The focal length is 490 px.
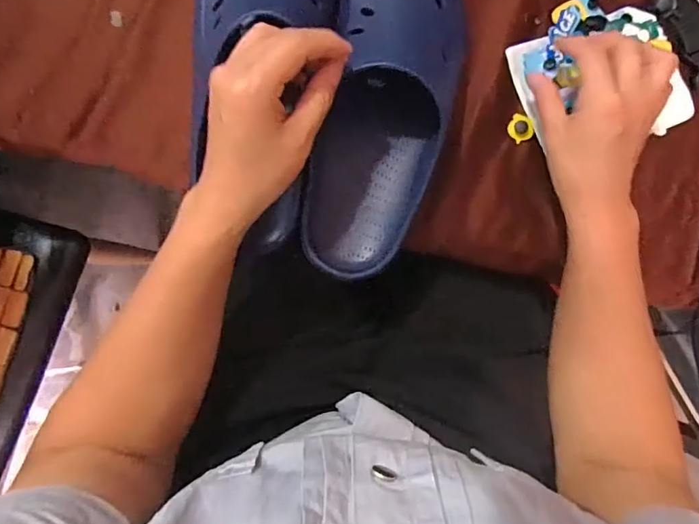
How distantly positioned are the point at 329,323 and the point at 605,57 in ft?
1.094

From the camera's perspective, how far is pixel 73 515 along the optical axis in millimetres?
270

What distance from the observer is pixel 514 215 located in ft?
1.427

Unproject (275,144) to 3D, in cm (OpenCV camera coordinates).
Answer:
(-4.5, -7.4, 29.6)

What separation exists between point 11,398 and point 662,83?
0.745 m

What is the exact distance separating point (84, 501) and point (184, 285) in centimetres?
12.8

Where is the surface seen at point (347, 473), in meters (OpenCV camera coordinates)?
(-0.001, 0.121, 0.297)

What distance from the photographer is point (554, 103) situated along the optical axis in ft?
1.238

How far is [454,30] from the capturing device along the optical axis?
15.02 inches

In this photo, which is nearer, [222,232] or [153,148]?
[222,232]

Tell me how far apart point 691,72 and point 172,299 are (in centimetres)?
48.1

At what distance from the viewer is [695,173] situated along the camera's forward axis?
0.437m

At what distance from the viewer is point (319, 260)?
0.388 m

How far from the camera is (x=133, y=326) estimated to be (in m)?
0.328

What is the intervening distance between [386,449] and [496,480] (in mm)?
67

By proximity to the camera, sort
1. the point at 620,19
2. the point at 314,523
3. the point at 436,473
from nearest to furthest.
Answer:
the point at 314,523, the point at 436,473, the point at 620,19

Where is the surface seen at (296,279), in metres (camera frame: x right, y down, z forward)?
(-0.051, 0.015, 0.482)

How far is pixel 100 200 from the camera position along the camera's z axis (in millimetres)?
1014

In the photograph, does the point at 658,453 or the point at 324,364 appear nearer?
the point at 658,453

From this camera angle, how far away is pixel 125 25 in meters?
0.419

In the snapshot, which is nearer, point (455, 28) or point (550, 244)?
point (455, 28)

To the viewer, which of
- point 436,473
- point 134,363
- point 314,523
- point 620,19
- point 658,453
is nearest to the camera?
point 314,523

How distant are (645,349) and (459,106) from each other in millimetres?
250
